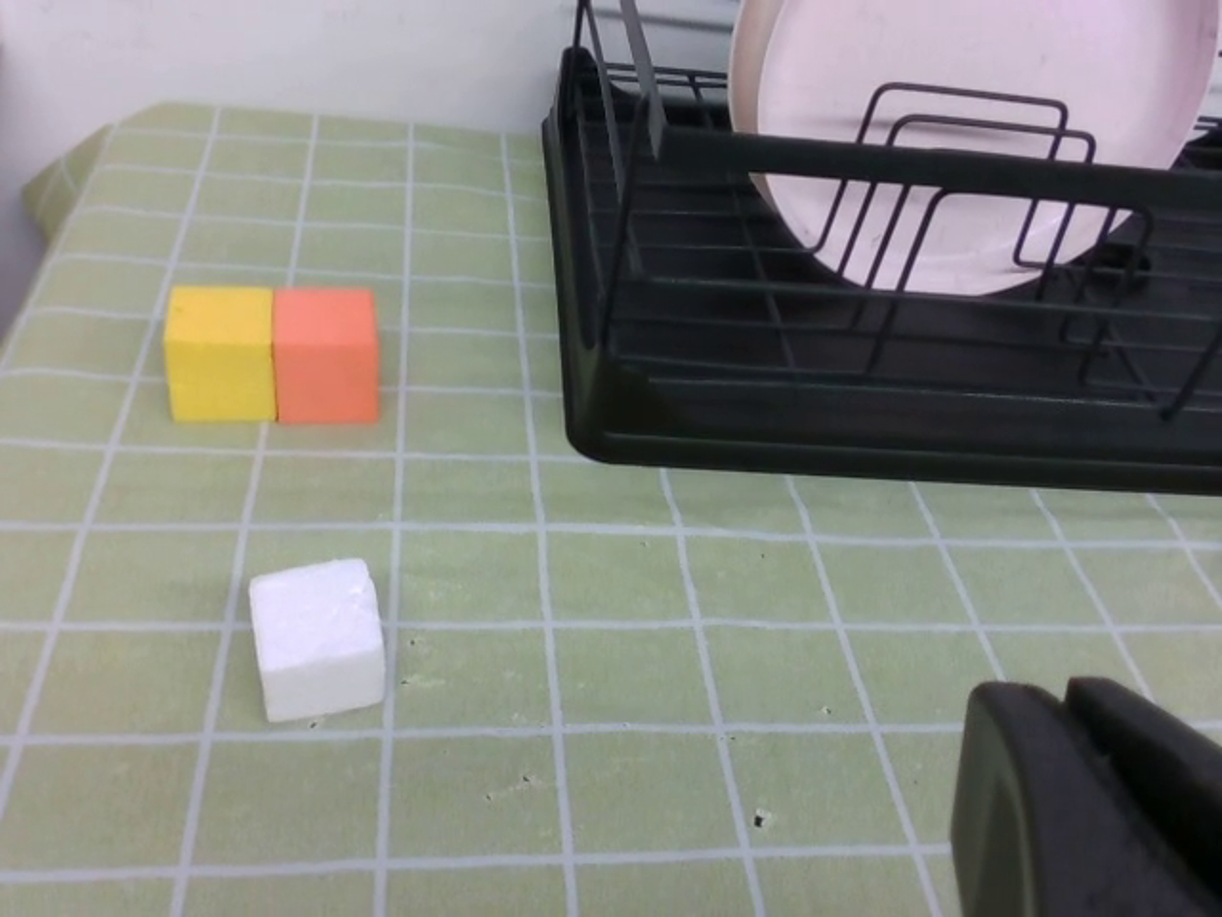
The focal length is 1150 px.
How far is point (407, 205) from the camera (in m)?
0.569
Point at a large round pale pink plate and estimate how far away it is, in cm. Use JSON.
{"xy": [1127, 62], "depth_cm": 49.8}
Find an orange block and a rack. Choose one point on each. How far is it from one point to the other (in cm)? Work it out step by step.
Orange block: pixel (325, 329), depth ≈ 41.4 cm
Rack: pixel (753, 373), depth ≈ 42.3 cm
Difference across the image ≈ 15.5 cm
Depth difference = 42.3 − 41.4 = 0.9 cm
Distance = √(difference across the image² + depth difference²) = √(15.5² + 0.9²) = 15.5 cm
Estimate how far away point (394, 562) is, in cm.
37.9
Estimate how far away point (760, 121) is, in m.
0.478
